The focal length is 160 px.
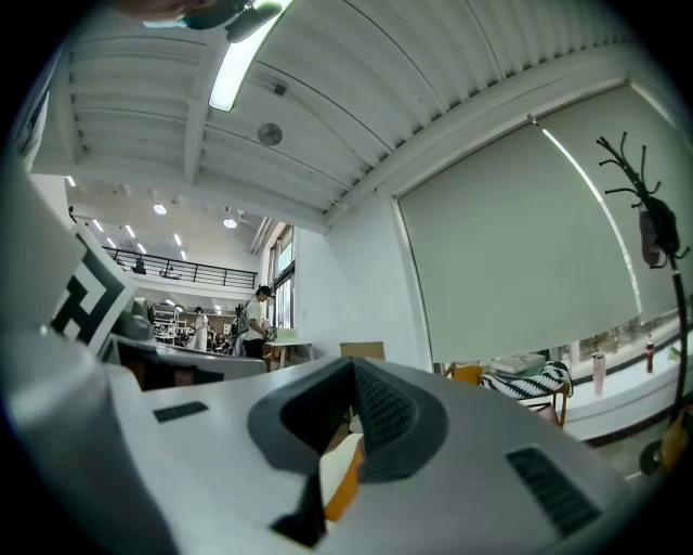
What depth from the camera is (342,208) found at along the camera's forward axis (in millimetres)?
2061

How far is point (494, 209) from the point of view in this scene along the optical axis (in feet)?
3.34

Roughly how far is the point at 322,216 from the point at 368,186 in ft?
2.98

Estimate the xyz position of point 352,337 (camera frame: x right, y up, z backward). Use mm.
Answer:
(13, -674, -1775)

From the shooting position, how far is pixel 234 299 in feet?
19.55

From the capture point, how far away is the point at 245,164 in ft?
4.64

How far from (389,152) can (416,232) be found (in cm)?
97.0

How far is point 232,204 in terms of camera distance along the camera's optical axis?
1627 millimetres

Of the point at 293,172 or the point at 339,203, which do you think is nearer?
the point at 293,172

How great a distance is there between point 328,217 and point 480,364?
8.132 ft

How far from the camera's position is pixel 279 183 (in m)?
1.79

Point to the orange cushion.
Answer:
(344, 491)

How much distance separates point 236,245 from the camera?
6.27 m

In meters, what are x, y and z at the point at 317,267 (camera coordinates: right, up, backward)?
(-0.536, 0.167, -2.589)

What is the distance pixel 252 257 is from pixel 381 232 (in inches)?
271.57

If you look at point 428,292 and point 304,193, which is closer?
point 428,292

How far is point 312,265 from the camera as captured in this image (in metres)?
2.74

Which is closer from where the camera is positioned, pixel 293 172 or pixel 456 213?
pixel 456 213
